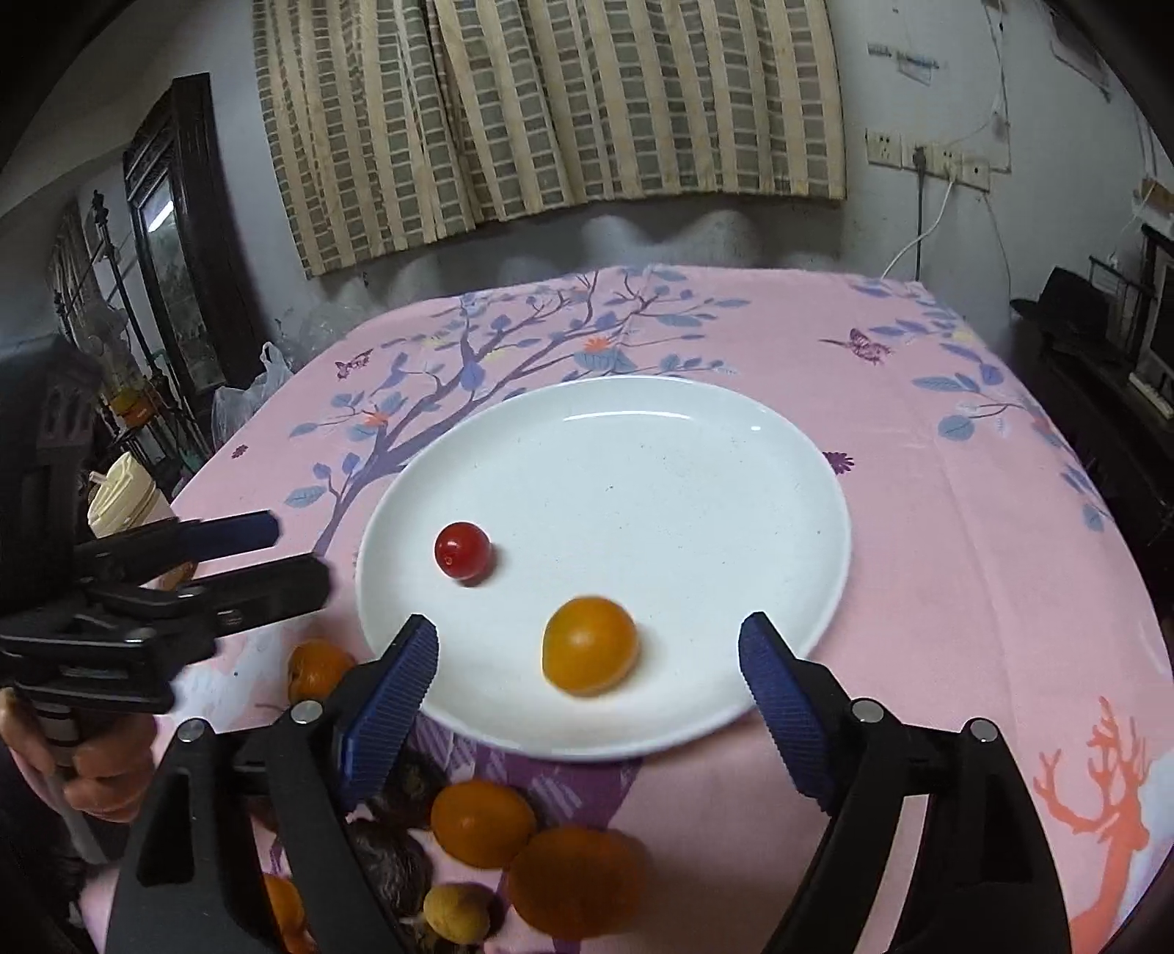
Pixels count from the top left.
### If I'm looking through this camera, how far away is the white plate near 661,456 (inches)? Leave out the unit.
11.2

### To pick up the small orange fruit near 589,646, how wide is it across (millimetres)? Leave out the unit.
38

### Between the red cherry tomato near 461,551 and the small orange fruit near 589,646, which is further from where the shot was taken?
red cherry tomato

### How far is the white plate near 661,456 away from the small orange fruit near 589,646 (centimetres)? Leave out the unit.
15.3

